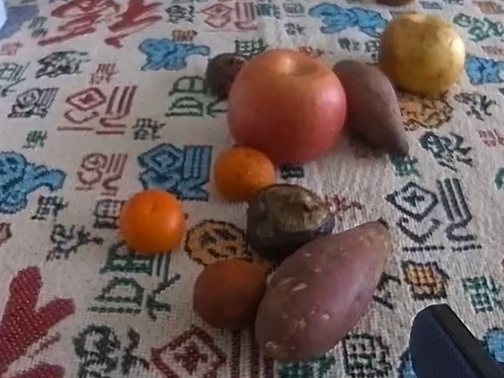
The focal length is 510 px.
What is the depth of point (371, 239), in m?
0.208
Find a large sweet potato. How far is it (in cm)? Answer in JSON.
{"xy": [324, 289], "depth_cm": 17.9}
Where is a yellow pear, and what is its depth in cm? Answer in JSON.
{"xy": [423, 53], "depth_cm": 30.9}
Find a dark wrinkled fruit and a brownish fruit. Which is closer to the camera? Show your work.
Dark wrinkled fruit: pixel (288, 221), depth ≈ 22.7 cm
Brownish fruit: pixel (230, 293), depth ≈ 19.9 cm
Depths: 19.9 < 22.7
Closer to the camera: brownish fruit
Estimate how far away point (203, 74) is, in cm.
37.9
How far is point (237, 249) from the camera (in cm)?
24.5
